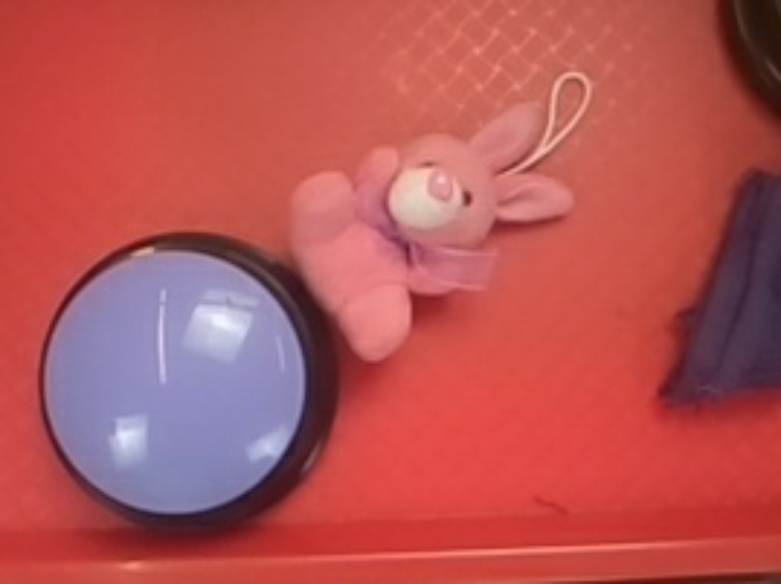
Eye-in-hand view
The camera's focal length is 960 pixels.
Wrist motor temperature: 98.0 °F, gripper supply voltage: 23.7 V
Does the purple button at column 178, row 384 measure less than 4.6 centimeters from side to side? No
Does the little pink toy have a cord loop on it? Yes, a thin pale loop of cord sticks out by its ears.
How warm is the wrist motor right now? The wrist motor is at 98.0 °F.
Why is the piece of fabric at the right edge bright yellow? The fabric at the right edge isn't yellow; it's a dark bluish purple.
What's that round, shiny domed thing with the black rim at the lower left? A bluish-purple push button
